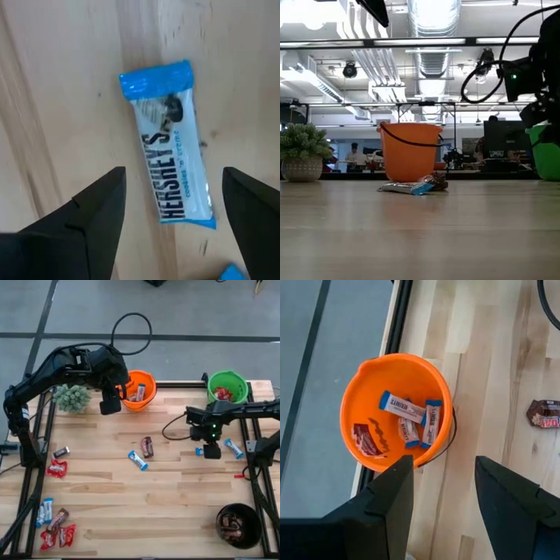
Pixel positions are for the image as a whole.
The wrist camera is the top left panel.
Going 0.3 in along the direction the fingers point: short of the blue-and-white candy bar at (169, 175) still? Yes or no?
yes
